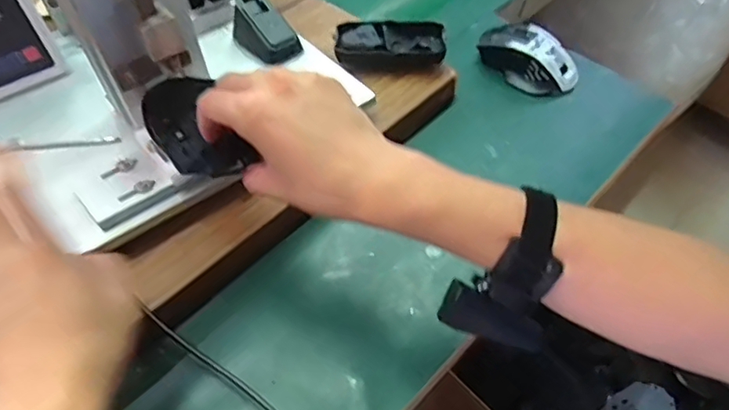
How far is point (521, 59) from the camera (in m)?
0.585
